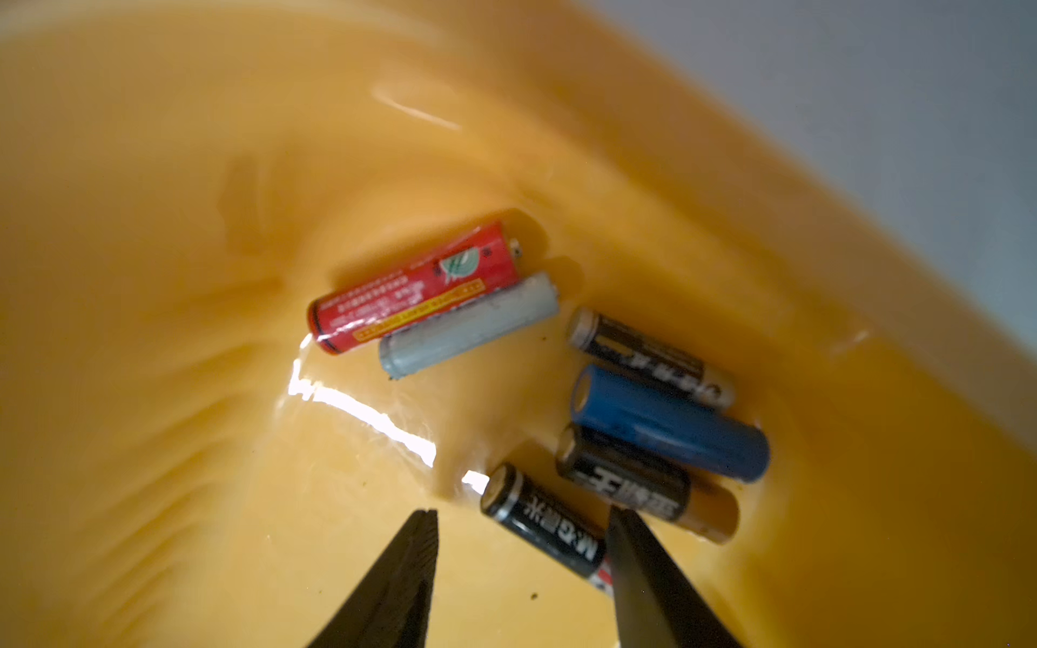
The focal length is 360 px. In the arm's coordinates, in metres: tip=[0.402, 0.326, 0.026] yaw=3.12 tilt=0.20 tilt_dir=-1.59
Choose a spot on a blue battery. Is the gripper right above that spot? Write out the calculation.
Blue battery: pixel (617, 406)
Spot straight below the gripper: (519, 529)
Error right in the picture ~ 0.022 m
Error up in the picture ~ 0.034 m
Picture right, in the arm's axes = (cos(yaw), sin(yaw)) = (cos(3.12), sin(3.12)) = (-1.000, 0.022)
Picture up, in the arm's axes = (-sin(yaw), cos(yaw)) = (-0.022, -1.000)
Move = error right * picture right + error up * picture up = 0.022 * (-1.000, 0.022) + 0.034 * (-0.022, -1.000) = (-0.023, -0.034) m
Goal = tip + move = (0.402, 0.326) + (-0.023, -0.034) = (0.379, 0.292) m
Distance to move = sqrt((-0.023)**2 + (-0.034)**2) = 0.041 m
Lined up (within 0.02 m)? 0.041 >= 0.02, so no
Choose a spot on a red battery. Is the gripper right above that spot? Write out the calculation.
Red battery: pixel (470, 268)
Spot straight below the gripper: (519, 529)
Error right in the picture ~ -0.011 m
Error up in the picture ~ 0.064 m
Picture right, in the arm's axes = (cos(yaw), sin(yaw)) = (cos(3.12), sin(3.12)) = (-1.000, 0.022)
Picture up, in the arm's axes = (-sin(yaw), cos(yaw)) = (-0.022, -1.000)
Move = error right * picture right + error up * picture up = -0.011 * (-1.000, 0.022) + 0.064 * (-0.022, -1.000) = (0.010, -0.064) m
Goal = tip + move = (0.402, 0.326) + (0.010, -0.064) = (0.412, 0.262) m
Distance to move = sqrt(0.010**2 + (-0.064)**2) = 0.065 m
Lined up (within 0.02 m)? 0.065 >= 0.02, so no
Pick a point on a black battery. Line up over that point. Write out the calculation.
Black battery: pixel (516, 503)
Spot straight below the gripper: (519, 529)
Error right in the picture ~ -0.001 m
Error up in the picture ~ 0.008 m
Picture right, in the arm's axes = (cos(yaw), sin(yaw)) = (cos(3.12), sin(3.12)) = (-1.000, 0.022)
Picture up, in the arm's axes = (-sin(yaw), cos(yaw)) = (-0.022, -1.000)
Move = error right * picture right + error up * picture up = -0.001 * (-1.000, 0.022) + 0.008 * (-0.022, -1.000) = (0.001, -0.008) m
Goal = tip + move = (0.402, 0.326) + (0.001, -0.008) = (0.403, 0.318) m
Distance to move = sqrt(0.001**2 + (-0.008)**2) = 0.008 m
Already lined up (within 0.02 m)? 0.008 < 0.02, so yes
